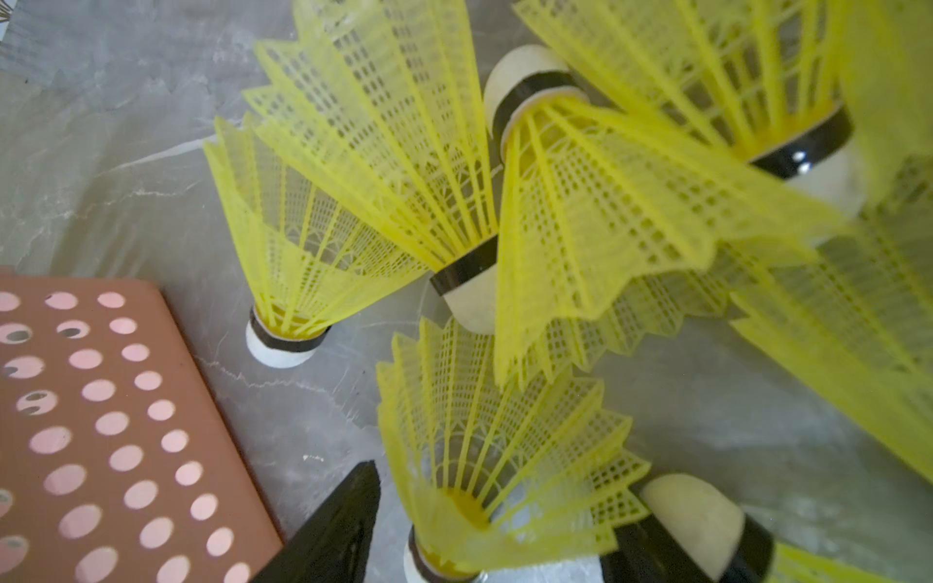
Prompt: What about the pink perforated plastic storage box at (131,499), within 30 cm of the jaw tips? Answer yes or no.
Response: Yes.

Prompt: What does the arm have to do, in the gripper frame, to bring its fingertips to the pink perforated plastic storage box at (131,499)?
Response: Left 12.7 cm, down 2.8 cm and forward 1.3 cm.

